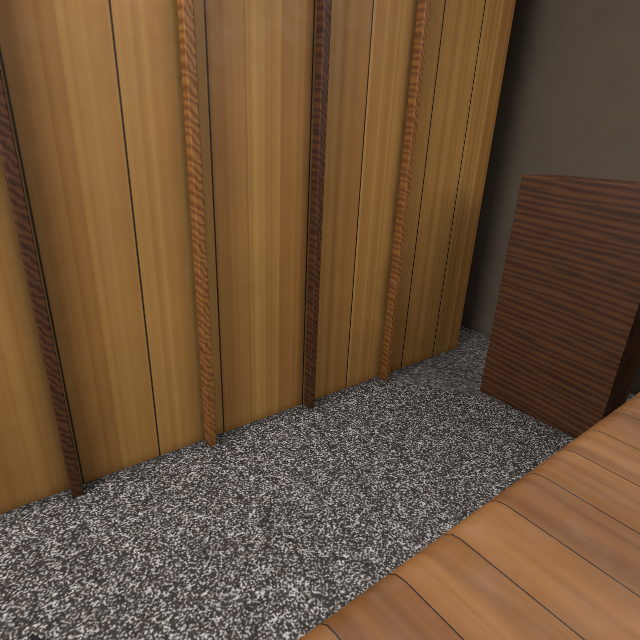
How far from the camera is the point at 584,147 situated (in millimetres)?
2067

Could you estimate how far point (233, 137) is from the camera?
4.434 feet

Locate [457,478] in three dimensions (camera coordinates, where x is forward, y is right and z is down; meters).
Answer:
(1.515, 0.464, 0.535)

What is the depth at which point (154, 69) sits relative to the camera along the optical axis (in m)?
1.168

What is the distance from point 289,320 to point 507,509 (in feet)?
4.359

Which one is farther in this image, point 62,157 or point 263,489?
point 263,489

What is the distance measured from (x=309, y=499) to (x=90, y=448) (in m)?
0.698

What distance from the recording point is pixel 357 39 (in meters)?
1.499

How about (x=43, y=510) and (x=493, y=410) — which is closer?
(x=43, y=510)

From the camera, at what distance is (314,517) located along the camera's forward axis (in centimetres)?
133.2

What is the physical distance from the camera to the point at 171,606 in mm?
1063

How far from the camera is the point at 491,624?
322 millimetres

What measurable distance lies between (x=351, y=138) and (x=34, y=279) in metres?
1.108

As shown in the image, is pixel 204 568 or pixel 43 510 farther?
pixel 43 510

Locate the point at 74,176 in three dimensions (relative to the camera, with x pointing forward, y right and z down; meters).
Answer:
(1.137, -0.621, -0.363)

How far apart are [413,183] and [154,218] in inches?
42.64

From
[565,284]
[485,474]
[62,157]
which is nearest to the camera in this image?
[62,157]

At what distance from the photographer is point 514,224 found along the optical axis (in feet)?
5.841

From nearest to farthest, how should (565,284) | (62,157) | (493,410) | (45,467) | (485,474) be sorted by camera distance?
(62,157) < (45,467) < (485,474) < (565,284) < (493,410)

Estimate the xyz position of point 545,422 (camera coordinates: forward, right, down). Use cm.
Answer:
(183.7, 92.3, 41.9)

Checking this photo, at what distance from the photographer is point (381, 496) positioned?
1.423m

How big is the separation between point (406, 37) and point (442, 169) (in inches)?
21.40

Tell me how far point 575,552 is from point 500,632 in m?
0.114
